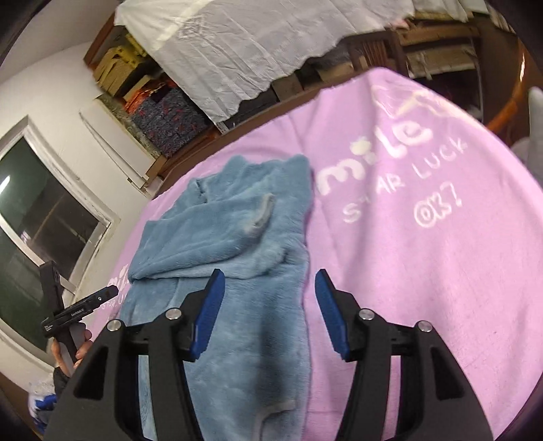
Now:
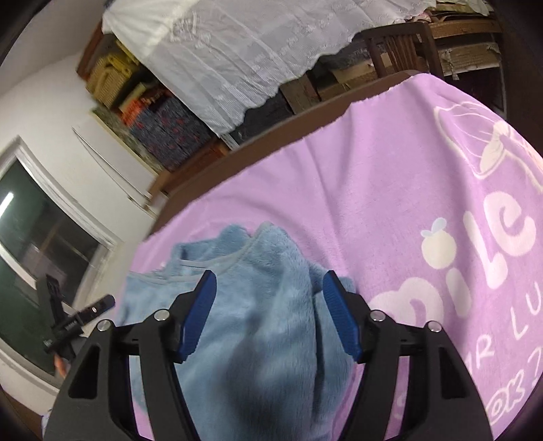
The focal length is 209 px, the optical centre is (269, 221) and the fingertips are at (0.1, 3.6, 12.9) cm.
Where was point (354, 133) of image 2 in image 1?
[319, 107]
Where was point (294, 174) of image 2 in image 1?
[279, 133]
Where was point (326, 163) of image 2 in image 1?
[300, 125]
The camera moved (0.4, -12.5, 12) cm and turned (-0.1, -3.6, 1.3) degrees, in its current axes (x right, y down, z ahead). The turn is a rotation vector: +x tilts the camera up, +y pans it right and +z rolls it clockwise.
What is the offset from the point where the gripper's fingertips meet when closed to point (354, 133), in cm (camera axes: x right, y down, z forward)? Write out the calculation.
In image 1: (319, 107)
Lens distortion: too large to triangulate
Depth by eye ≈ 27.9 cm
Right of the camera ≈ 13.0 cm
Down from the camera ≈ -13.4 cm
Offset = (right, down, depth) - fingertips = (13.0, -13.4, 27.9) - (0.1, 3.6, 12.9) = (12.9, -17.0, 15.0) cm
Between the fingers? no
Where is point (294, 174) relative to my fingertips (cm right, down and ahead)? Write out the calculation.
In image 1: (279, 133)
Lens distortion: too large to triangulate
Depth by eye ≈ 31.4 cm
Right of the camera ≈ 3.9 cm
Down from the camera ≈ -7.2 cm
Offset = (right, down, depth) - fingertips = (3.9, -7.2, 31.4) - (0.1, 3.6, 12.9) = (3.8, -10.8, 18.5) cm
Between the fingers? no
